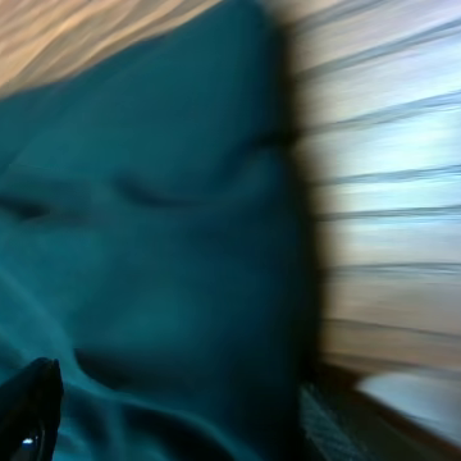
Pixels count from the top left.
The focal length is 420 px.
Vertical direction from the tool axis to the cloth near (83, 210) in wrist view: up
lateral correction for the cloth near (83, 210): left
forward gripper travel left to the cloth near (83, 210): 0.04 m
